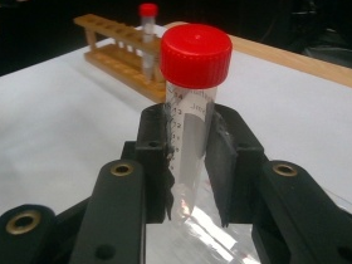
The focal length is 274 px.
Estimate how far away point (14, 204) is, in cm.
28.1
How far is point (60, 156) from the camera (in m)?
0.33
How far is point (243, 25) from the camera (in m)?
1.57
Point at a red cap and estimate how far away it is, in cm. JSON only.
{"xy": [195, 57], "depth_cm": 6.1}
